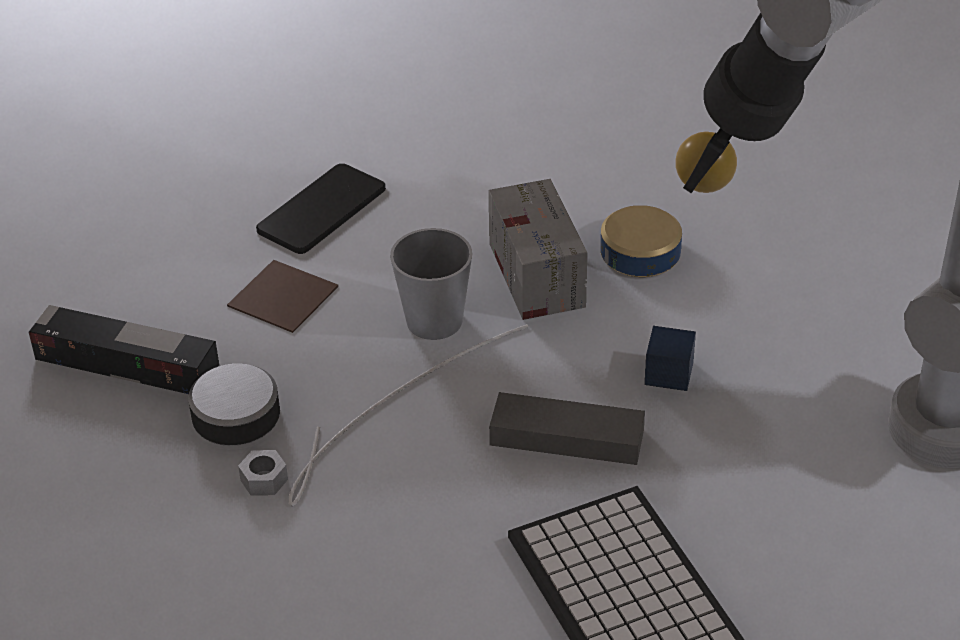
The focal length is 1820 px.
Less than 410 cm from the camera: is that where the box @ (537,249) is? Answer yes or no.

Yes.

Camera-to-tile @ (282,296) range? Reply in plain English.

Roughly 189 cm from the viewpoint.

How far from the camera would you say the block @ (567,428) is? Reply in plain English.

About 170 cm from the camera.

